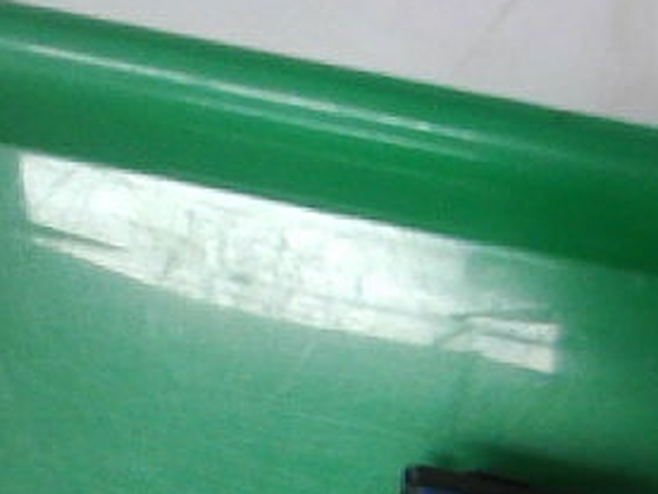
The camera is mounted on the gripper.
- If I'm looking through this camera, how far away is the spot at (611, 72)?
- 187 mm
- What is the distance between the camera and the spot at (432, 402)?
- 195 mm
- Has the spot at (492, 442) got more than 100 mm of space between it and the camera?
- yep
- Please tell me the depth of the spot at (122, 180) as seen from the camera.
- 206 mm
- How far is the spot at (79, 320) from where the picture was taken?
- 209 mm
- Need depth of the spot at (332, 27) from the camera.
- 198 mm
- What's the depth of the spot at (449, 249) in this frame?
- 194 mm
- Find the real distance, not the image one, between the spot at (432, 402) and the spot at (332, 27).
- 64 mm
